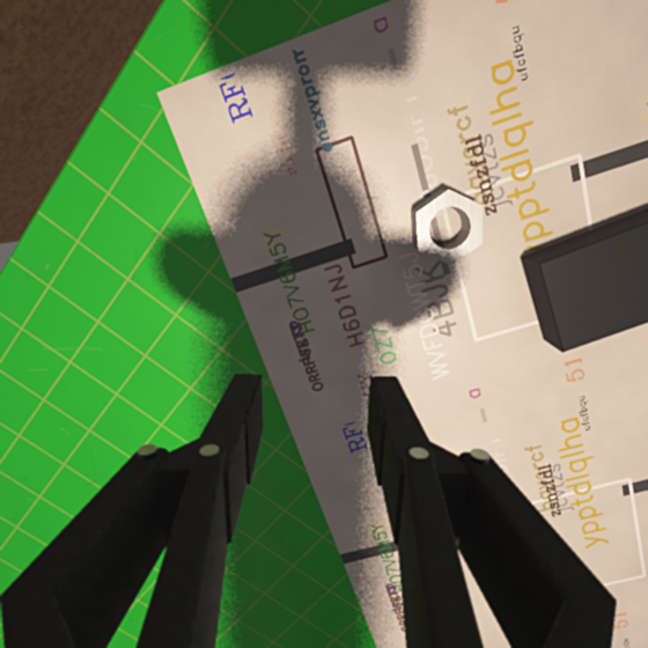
Query: From where this photo was taken, how far away is point <297, 4>? Reply in plain English.
Result: Close to 20.2 cm.
Query: In this image, is point <599, 194> over 30 cm away from the camera? Answer yes or no.
Result: No.
Query: What's the depth of point <57, 587> in this frame? Reply in plain English.
Result: I'd say 7.1 cm.
Query: From the camera, how far is the nut seen at <465, 234>? Reply in plain English.
Result: It's about 21.9 cm away.
Query: How far apart are the box seen at <591, 282> and the nut seen at <465, 234> in real space, point to point? Reply in plain English.
Result: It comes to 6.6 cm.
